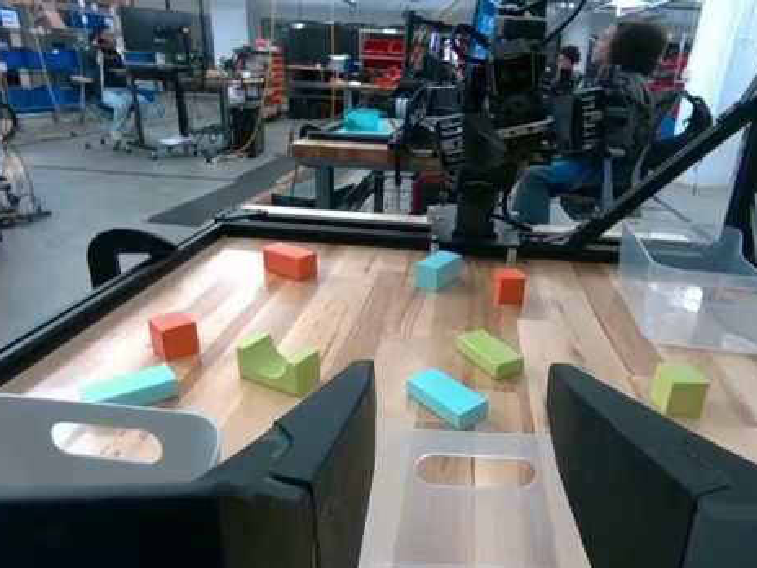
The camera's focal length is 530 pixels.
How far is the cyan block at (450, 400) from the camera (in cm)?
41.4
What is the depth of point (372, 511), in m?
0.310
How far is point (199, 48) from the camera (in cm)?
458.4
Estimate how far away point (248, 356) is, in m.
0.423
